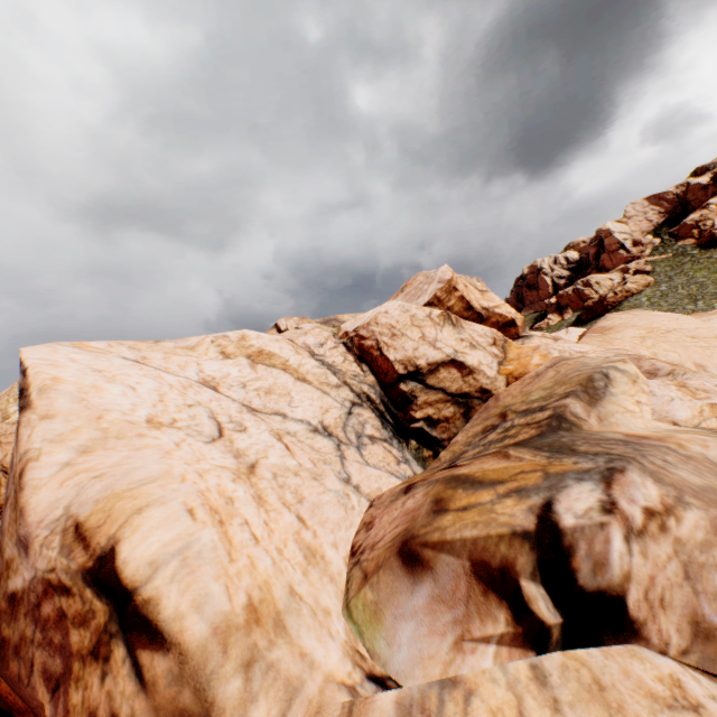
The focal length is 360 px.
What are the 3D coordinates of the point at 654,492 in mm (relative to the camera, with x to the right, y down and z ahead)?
(4546, 2054, 5500)

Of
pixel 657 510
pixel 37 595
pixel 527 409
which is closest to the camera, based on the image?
pixel 657 510

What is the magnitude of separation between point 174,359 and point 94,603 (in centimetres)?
942

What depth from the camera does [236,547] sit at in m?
6.14

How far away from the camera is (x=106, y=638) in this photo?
502 cm

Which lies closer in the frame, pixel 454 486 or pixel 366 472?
pixel 454 486

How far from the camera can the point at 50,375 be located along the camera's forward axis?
8.22 meters

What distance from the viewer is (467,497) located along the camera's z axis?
706 centimetres

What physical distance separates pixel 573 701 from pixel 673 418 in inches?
366

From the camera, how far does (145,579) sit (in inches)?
201

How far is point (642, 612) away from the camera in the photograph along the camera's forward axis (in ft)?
16.4

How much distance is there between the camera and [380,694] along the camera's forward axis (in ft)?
14.8

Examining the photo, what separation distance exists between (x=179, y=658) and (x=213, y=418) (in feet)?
22.6

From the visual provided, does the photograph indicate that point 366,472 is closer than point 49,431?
No

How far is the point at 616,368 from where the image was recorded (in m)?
11.3

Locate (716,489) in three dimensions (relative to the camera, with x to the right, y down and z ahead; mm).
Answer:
(5983, 2182, 5992)

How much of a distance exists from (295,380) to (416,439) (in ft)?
20.9

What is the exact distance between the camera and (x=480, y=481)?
739cm

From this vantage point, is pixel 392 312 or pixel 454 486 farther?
pixel 392 312

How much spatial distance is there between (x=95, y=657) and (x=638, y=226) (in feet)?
314

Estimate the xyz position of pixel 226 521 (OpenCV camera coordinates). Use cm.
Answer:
(-243, 301, 661)

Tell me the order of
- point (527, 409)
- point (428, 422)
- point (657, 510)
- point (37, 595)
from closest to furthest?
point (657, 510), point (37, 595), point (527, 409), point (428, 422)

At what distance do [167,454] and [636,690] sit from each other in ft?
28.4
